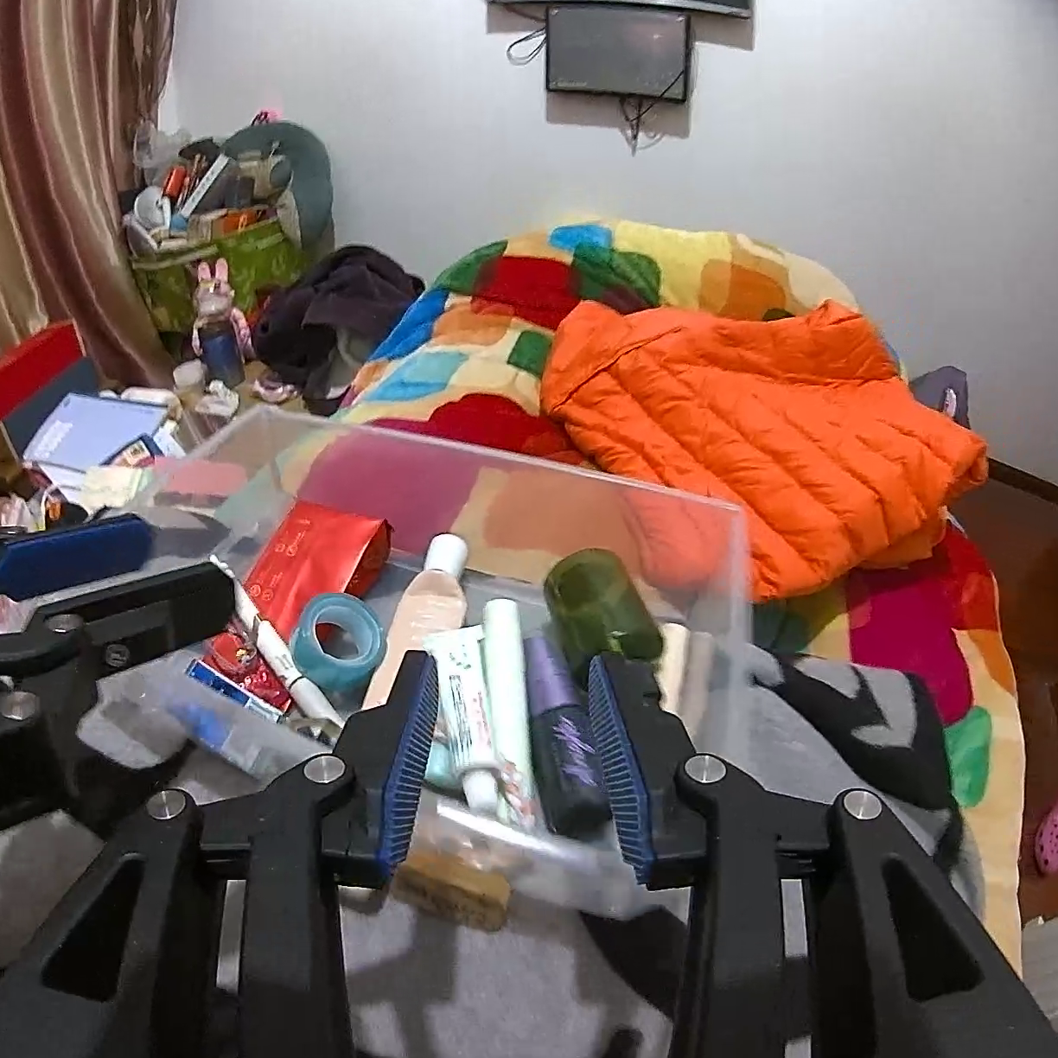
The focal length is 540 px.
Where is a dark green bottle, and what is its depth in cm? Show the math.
Location: (602, 613)
Edge pixels: (557, 631), (643, 602)
Apparent size = sqrt((643 - 557)^2 + (631 - 602)^2) = 91 px
Actual size: about 3.9 cm
Depth = focal length * actual size / apparent size = 540 * 3.9 / 91 = 23.1 cm
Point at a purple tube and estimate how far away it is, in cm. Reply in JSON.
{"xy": [563, 742], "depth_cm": 18.1}
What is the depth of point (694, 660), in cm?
21.7
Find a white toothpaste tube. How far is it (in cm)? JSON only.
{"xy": [472, 725], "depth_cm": 18.8}
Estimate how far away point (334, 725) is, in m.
0.196
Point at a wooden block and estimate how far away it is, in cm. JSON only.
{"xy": [455, 889], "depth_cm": 13.9}
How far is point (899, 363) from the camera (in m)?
0.726
